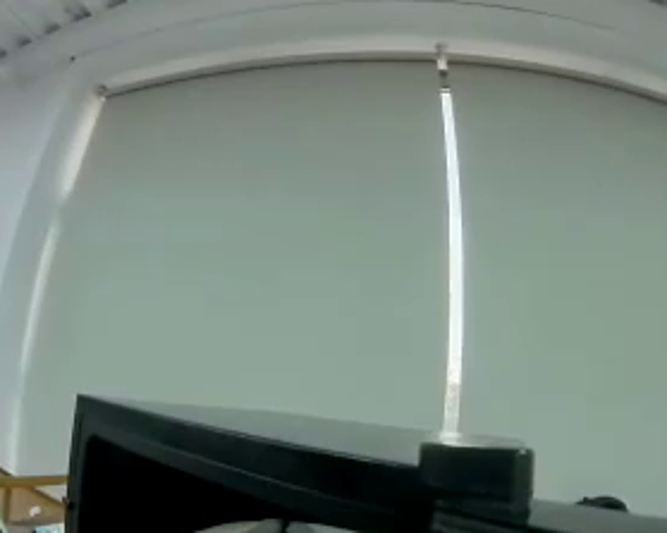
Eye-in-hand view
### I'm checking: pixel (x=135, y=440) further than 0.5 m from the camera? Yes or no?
no

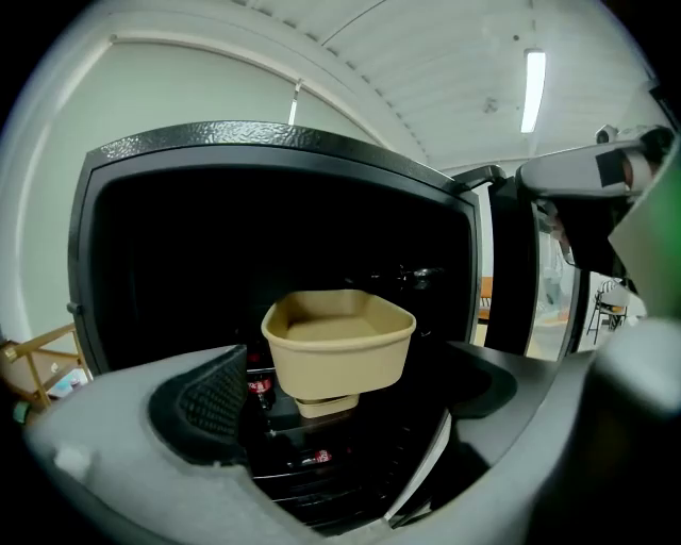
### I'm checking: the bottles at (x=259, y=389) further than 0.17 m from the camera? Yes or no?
yes

